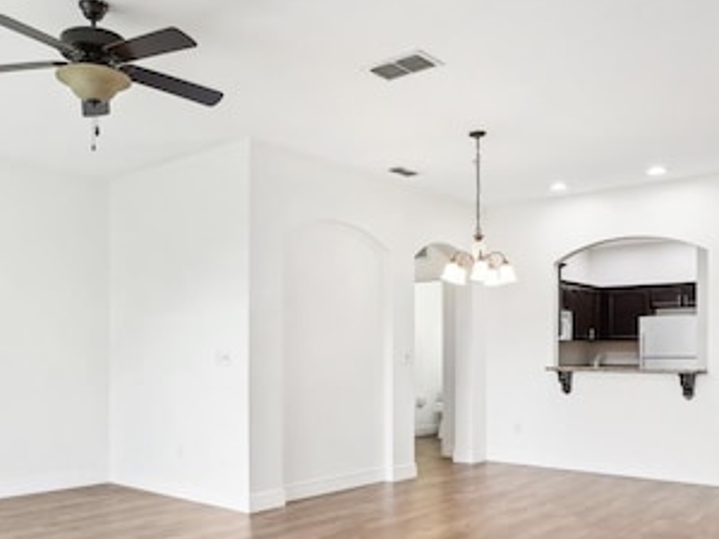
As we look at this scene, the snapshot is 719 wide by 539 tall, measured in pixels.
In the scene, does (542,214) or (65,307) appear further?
(542,214)

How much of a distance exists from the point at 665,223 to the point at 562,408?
2129 millimetres

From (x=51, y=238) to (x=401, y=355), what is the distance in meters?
3.46

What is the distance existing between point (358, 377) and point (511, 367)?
7.14 feet

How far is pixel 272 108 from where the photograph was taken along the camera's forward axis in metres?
5.11

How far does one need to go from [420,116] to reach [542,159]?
1.64 meters

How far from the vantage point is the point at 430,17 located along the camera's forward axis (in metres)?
3.73

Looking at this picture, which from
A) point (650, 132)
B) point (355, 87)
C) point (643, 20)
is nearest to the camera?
point (643, 20)

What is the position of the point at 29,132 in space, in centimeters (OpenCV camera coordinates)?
(-250, -101, 568)

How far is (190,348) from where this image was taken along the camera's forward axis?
20.4 feet

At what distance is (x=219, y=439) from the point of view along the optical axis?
586cm

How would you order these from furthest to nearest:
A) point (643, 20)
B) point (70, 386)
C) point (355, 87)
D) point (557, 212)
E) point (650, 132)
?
point (557, 212), point (70, 386), point (650, 132), point (355, 87), point (643, 20)

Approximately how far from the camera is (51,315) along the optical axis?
6.71m

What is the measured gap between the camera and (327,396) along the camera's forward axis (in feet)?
21.2

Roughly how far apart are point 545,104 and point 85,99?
9.42ft

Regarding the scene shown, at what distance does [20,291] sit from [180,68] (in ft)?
10.6

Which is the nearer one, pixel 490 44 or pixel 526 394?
pixel 490 44

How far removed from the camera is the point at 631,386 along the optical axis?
285 inches

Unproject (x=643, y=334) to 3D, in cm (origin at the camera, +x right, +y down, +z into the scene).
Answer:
(337, 79, 863)

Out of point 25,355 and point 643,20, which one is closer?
point 643,20

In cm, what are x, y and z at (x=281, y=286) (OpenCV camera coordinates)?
(-64, 16, 601)

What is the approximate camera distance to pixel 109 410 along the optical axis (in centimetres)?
702

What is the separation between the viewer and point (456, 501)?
19.6ft
